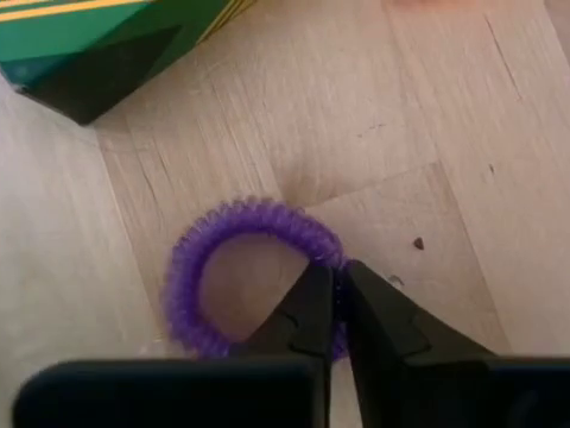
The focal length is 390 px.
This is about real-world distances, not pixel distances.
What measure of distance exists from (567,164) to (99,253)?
14.0cm

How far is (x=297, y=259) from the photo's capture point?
112mm

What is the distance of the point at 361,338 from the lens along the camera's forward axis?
3.27 inches

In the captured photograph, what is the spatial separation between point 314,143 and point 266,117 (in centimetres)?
1.6

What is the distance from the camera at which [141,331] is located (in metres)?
0.111

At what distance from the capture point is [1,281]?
11.2 cm

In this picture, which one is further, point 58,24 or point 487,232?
point 487,232

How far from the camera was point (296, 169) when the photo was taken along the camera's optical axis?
11.2 cm

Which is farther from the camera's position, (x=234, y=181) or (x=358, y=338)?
(x=234, y=181)

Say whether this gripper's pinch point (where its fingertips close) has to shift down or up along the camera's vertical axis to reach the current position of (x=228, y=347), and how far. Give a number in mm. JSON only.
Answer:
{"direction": "down", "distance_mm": 19}

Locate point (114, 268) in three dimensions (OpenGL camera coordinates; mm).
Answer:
(-48, -15, -112)

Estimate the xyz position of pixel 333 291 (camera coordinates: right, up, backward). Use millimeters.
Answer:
(11, -17, -86)

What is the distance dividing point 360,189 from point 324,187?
10 millimetres

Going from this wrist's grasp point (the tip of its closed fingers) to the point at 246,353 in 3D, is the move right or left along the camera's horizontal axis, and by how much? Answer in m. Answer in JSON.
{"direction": "left", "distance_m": 0.022}

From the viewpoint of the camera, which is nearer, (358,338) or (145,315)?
(358,338)

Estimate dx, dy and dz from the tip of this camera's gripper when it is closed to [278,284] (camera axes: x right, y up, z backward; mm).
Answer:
(-18, -3, -5)

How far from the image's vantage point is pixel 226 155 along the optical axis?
4.43 inches

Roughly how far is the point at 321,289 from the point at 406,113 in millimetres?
61

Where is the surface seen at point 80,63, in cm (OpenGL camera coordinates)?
(-4.8, 3.5, -9.2)

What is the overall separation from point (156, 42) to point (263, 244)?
61 mm

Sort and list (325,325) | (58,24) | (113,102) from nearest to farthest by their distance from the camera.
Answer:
1. (325,325)
2. (58,24)
3. (113,102)

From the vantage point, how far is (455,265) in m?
0.111

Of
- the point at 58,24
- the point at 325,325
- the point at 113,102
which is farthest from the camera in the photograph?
the point at 113,102

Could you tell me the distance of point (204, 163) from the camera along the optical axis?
0.112 meters

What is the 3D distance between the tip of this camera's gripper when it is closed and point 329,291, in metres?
0.026

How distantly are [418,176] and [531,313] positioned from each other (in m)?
0.054

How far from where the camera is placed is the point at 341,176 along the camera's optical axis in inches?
4.41
